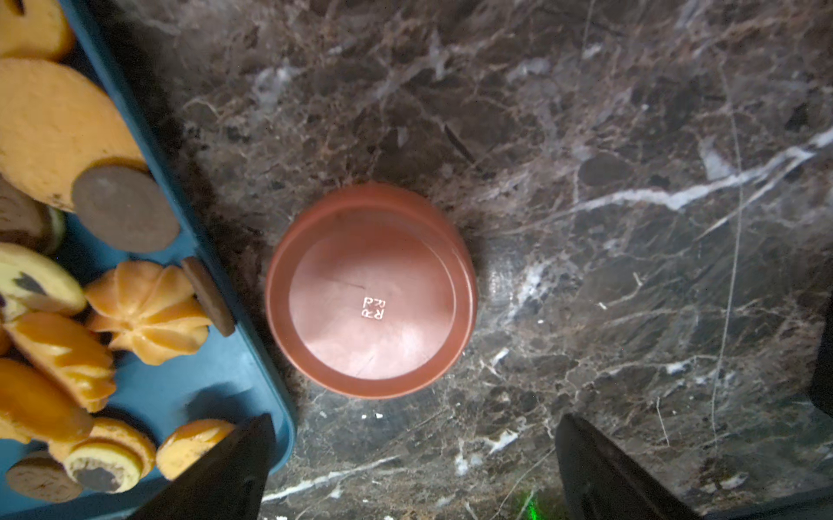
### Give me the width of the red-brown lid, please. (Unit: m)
0.079 m

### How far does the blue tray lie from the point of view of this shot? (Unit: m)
0.137 m

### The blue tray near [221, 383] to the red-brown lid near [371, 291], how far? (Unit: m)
0.092 m

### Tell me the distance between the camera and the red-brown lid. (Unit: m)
0.107 m

